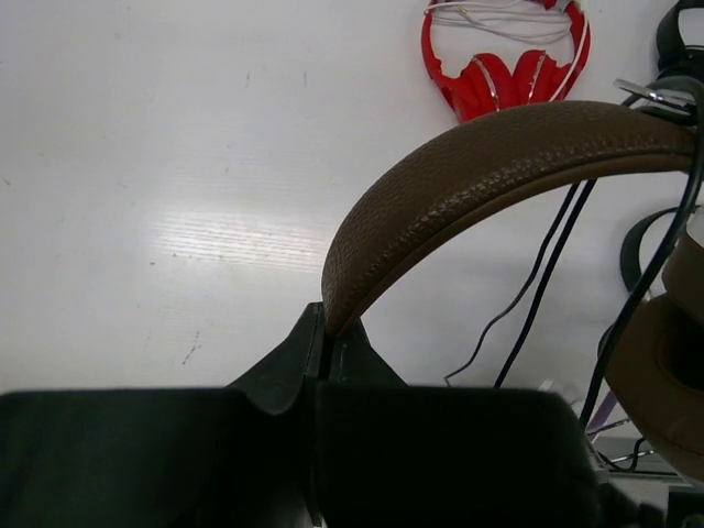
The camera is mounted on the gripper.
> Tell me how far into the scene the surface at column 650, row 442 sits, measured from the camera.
Roughly 16cm
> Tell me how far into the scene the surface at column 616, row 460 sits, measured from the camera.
Roughly 48cm
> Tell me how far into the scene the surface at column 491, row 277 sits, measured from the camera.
Roughly 48cm
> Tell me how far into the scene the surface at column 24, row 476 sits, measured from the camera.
Roughly 3cm
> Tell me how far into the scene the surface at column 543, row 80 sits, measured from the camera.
Roughly 41cm
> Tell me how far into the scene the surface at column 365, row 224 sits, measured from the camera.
Roughly 11cm
